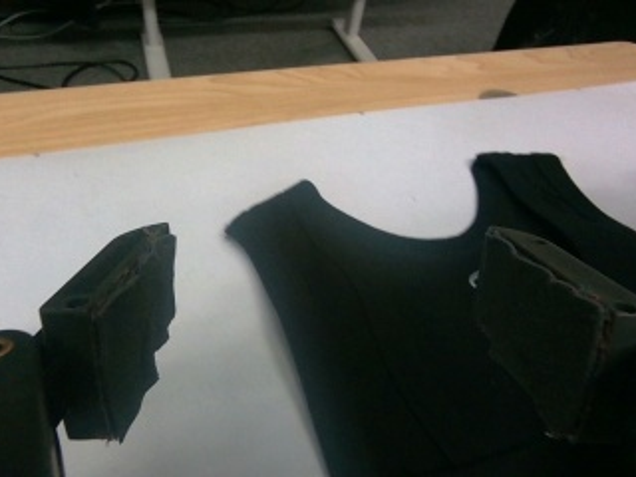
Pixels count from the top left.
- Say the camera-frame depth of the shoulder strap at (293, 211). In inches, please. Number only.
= 8.4
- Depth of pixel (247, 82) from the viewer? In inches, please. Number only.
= 13.3
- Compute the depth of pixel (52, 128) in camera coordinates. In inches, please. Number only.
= 10.7
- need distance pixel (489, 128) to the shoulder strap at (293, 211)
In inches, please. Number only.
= 6.8
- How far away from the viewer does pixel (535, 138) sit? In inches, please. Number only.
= 12.2
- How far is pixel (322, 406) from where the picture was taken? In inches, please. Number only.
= 6.3
